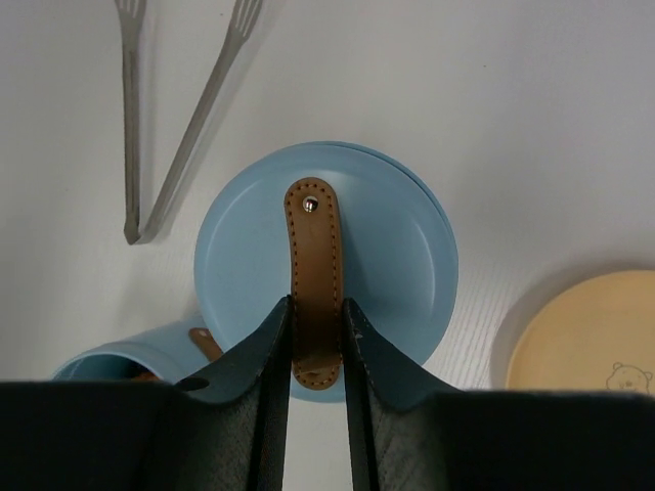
The camera's distance to the brown handle at 314,256 comes out to 14.4 centimeters.
In camera coordinates, the point at 463,167 has a depth of 35.1 centimeters.
The point at 477,288 appears at a camera distance of 35.0 centimeters.
As the crow flies, the brown handle at 314,256 to the point at 528,20 is 33.4 centimeters.
The estimated depth of the point at 382,125 from the camera is 36.2 centimeters.
The point at 354,315 is at a depth of 12.3 centimeters.
